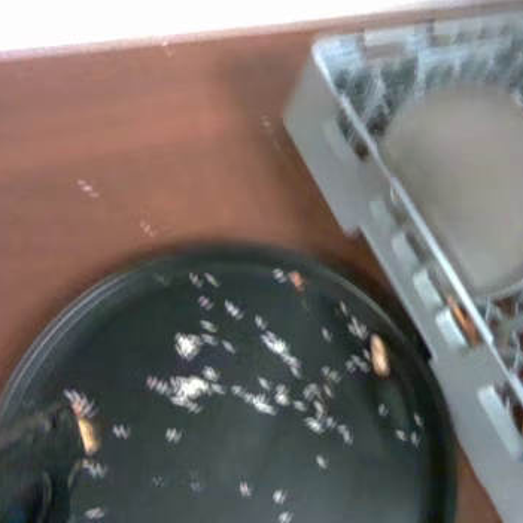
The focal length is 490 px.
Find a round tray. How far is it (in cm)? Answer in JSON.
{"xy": [204, 352], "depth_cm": 41.1}
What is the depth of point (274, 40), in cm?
59.9
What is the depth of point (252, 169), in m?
0.511
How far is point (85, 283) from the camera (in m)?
0.412
